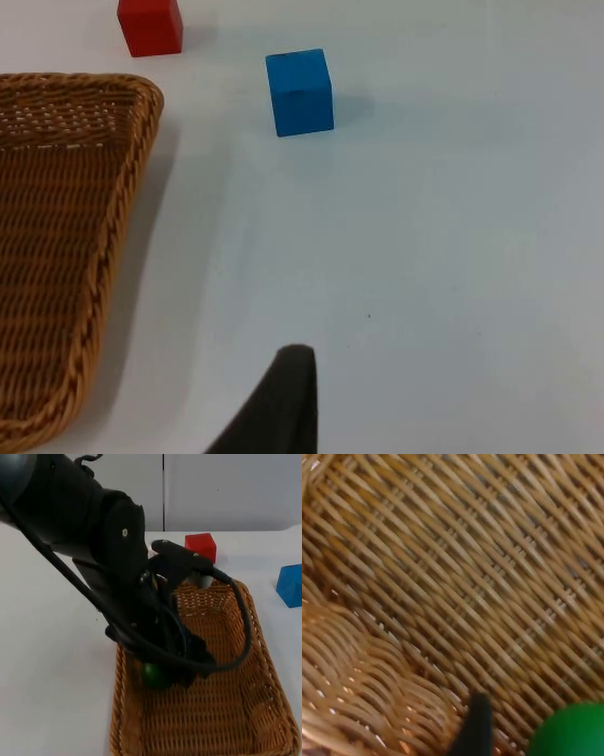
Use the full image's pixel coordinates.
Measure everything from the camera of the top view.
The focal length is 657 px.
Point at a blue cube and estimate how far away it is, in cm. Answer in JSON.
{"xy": [300, 93], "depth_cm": 52.7}
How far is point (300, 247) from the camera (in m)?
0.489
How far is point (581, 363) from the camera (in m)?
0.422
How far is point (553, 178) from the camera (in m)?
0.526
